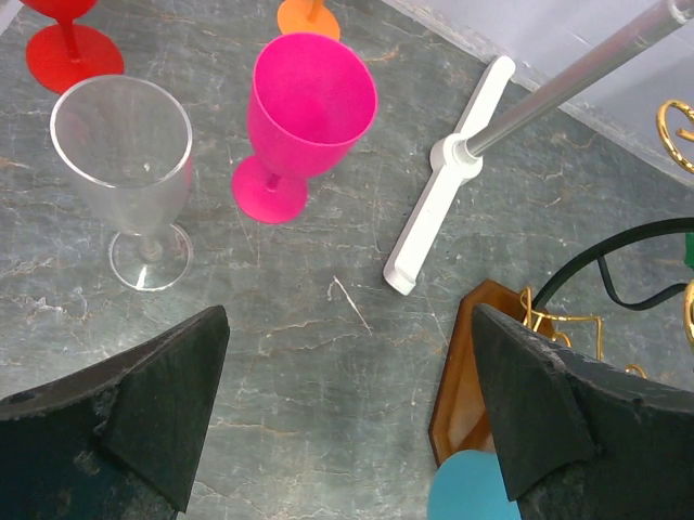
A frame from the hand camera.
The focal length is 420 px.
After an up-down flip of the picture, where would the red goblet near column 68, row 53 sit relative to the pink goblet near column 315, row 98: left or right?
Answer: left
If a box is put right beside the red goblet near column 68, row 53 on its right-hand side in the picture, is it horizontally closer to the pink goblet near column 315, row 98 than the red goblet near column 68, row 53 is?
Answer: yes
